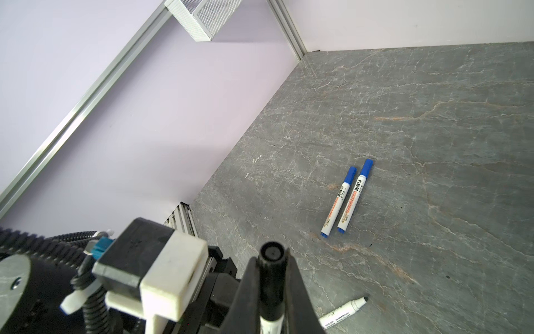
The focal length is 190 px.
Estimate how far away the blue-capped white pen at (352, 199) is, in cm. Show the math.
Real size: about 13.9 cm
Opposite edges: (339, 231), (370, 159)
Apparent size = sqrt((370 - 339)^2 + (231 - 159)^2) = 78 px
Depth = focal length * real size / apparent size = 190 * 13.9 / 78 = 33.9 cm
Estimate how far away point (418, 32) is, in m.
0.414
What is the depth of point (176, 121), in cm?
60.3
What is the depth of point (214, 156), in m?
0.705
